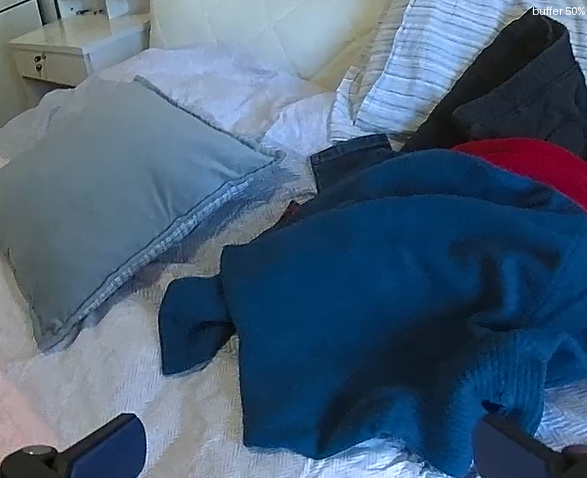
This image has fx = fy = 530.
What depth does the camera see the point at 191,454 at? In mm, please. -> Roughly 513 mm
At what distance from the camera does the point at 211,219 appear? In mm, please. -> Roughly 815 mm
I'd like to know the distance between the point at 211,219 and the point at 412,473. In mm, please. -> Roughly 492 mm
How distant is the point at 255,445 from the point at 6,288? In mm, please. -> Roughly 489 mm
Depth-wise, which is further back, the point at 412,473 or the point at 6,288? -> The point at 6,288
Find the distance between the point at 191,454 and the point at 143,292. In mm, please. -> Roughly 266 mm
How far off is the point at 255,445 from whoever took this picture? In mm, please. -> Roughly 499 mm
